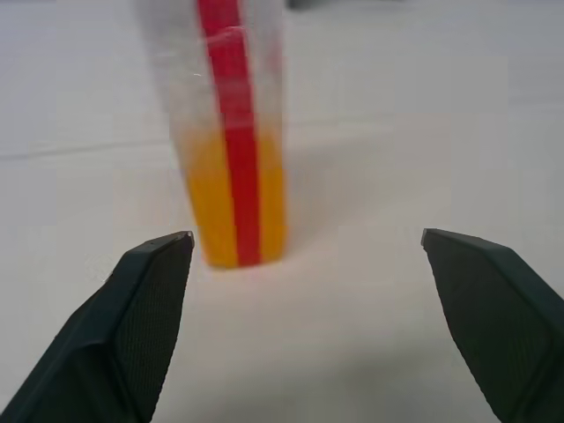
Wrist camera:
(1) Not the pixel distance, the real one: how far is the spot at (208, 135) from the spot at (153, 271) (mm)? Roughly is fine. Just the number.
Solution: 70
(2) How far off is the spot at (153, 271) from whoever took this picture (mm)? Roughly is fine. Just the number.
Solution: 73
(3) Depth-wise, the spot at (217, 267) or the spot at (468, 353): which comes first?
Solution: spot at (468, 353)
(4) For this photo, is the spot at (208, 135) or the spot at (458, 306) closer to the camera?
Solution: spot at (458, 306)
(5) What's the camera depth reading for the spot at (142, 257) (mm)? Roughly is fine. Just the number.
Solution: 75
